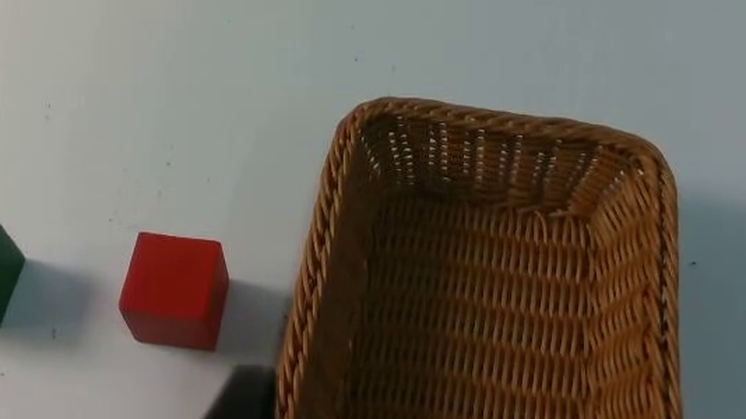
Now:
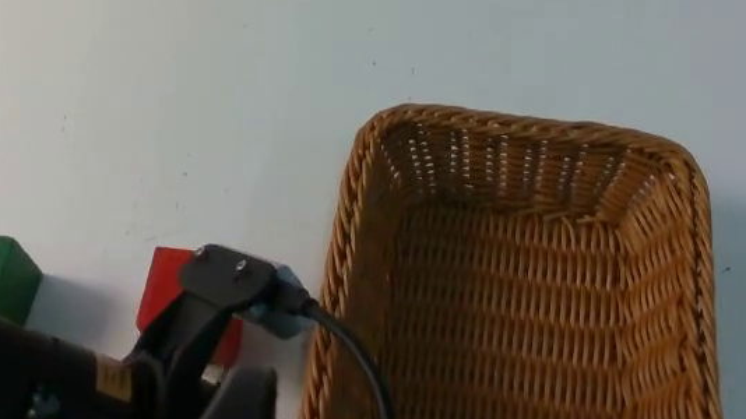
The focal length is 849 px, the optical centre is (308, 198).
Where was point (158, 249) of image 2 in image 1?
[141, 234]
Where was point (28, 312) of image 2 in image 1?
[10, 294]
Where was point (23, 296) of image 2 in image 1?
[5, 279]
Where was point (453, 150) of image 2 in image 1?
[431, 143]
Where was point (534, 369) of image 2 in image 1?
[503, 355]
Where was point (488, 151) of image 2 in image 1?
[465, 145]
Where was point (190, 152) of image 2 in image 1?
[176, 140]
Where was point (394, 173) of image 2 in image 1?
[374, 164]
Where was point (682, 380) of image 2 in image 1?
[644, 367]
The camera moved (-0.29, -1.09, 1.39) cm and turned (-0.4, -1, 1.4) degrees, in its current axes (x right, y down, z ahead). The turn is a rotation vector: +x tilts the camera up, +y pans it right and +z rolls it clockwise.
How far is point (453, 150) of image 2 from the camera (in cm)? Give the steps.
In image 1: (431, 143)
Lens distortion: small
With the camera's turn undone = (431, 143) rotated by (0.4, 1, -1.4) degrees = (445, 134)
Shift in y = 134 − 150 = -16 px
Pixels from centre = 134 − 198 = -64 px
Depth = (focal length × move down − pixels from centre × move ahead) / shift = (849 × (-1.09) − (-64) × 1.39) / (-16) = (-925.41 − (-88.96)) / (-16) = -836.45 / (-16) = 52.3 cm
